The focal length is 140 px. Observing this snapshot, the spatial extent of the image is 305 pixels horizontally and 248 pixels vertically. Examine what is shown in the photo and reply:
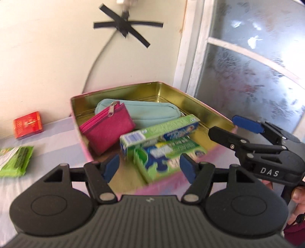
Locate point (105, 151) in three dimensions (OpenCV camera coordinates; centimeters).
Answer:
(-8.5, 5.5, 26.4)

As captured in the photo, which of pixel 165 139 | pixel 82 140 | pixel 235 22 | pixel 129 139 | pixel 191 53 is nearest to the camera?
pixel 82 140

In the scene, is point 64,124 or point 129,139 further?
point 64,124

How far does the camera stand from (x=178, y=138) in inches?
11.34

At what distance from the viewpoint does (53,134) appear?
0.294 m

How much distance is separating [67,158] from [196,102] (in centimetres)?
34.1

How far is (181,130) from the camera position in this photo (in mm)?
306

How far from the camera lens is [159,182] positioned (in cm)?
15.9

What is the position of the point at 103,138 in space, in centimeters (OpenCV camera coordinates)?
(-8.3, 2.7, 24.9)

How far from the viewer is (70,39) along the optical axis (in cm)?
26.0

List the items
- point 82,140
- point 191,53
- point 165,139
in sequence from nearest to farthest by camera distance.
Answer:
point 82,140
point 165,139
point 191,53

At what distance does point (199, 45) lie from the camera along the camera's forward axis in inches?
17.85

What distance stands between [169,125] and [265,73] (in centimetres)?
34.9

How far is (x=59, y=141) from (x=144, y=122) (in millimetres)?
203

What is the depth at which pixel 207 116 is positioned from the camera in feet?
1.143

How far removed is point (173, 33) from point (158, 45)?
8.0 centimetres

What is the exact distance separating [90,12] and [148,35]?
197 millimetres

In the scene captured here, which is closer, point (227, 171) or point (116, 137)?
point (227, 171)

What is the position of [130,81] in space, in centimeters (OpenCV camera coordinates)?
(-6.0, -13.3, 44.4)

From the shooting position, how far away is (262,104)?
13.59 inches

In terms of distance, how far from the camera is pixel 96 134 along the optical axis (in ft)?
0.787

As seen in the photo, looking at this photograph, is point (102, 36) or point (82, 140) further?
point (102, 36)

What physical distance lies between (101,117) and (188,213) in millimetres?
223
